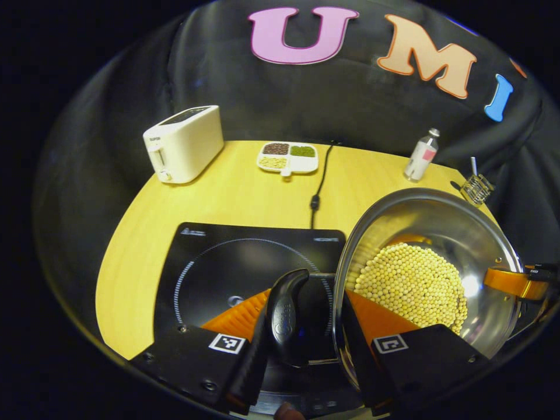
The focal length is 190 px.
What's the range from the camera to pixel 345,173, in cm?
44.4 centimeters

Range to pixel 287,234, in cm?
25.9 centimeters

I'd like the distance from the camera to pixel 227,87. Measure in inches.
18.1 inches

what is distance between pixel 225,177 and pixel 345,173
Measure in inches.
11.7 inches

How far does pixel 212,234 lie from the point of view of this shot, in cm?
25.8 centimeters

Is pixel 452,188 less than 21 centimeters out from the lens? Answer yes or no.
no

